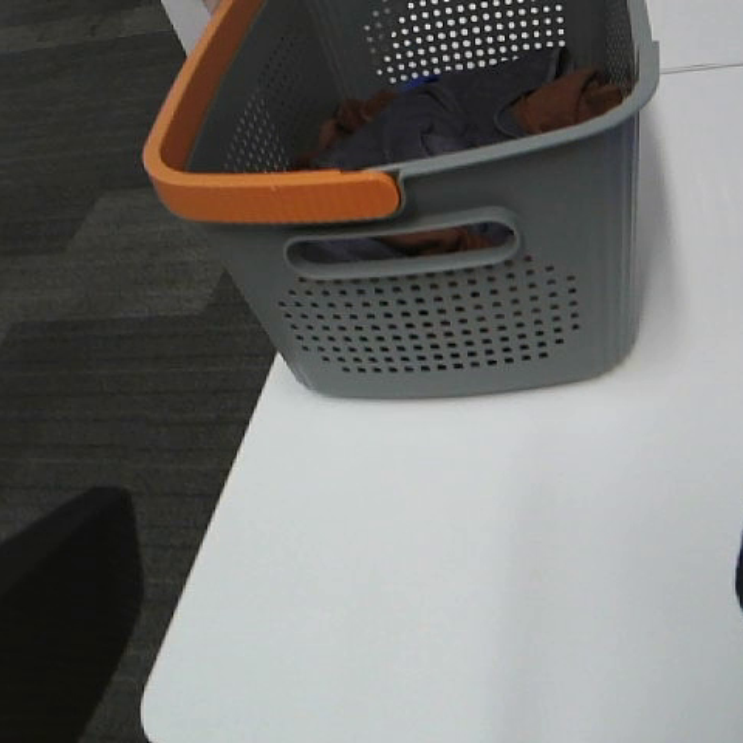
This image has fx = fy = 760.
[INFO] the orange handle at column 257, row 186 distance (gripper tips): 26.4 centimetres
